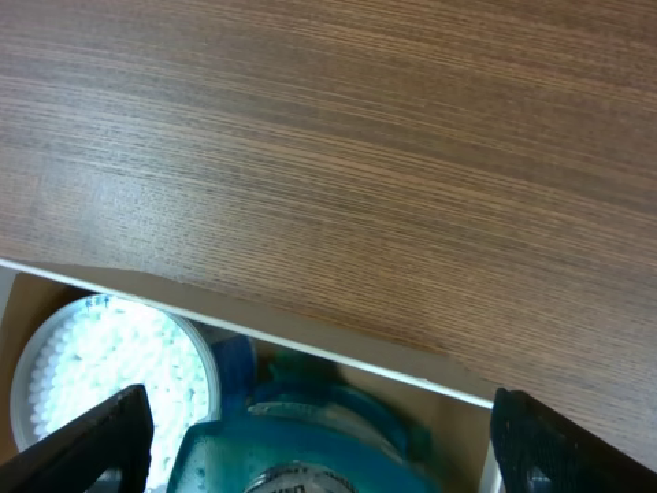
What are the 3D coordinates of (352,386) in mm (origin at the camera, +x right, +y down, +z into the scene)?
(13, 74, 234)

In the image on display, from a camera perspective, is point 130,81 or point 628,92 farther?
point 130,81

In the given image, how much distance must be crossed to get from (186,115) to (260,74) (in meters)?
0.050

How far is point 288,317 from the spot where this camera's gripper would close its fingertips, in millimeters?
132

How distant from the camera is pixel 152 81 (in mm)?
268

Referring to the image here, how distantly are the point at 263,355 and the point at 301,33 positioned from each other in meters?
0.188

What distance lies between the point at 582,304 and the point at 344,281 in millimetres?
129

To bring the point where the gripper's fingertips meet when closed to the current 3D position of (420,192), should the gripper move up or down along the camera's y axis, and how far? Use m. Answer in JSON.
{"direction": "up", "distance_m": 0.065}

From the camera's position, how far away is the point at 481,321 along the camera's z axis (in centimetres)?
23.9

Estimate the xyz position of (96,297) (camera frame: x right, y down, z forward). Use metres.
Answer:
(-0.089, 0.020, 0.170)

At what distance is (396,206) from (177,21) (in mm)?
175

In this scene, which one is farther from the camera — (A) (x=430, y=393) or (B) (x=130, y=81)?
(B) (x=130, y=81)

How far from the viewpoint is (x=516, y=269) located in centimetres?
24.0

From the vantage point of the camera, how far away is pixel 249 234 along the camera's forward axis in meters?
0.254

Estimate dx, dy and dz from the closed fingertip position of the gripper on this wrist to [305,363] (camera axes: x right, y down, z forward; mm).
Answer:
(-13, 28, 144)

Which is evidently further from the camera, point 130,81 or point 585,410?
point 130,81

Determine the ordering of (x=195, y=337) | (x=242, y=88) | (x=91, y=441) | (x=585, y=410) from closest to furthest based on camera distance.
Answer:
1. (x=91, y=441)
2. (x=195, y=337)
3. (x=585, y=410)
4. (x=242, y=88)

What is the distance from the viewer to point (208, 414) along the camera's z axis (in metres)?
0.165

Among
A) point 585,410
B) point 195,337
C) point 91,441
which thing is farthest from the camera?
point 585,410

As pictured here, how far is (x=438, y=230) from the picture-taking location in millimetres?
246

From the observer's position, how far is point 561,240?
240 mm

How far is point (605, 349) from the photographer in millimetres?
233

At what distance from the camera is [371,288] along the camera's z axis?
245mm

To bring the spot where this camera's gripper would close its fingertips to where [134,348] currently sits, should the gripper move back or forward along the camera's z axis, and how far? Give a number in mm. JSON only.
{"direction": "forward", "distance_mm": 75}

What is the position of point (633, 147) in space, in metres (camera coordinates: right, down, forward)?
(0.169, -0.055, 0.242)

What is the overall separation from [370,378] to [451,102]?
0.527 feet
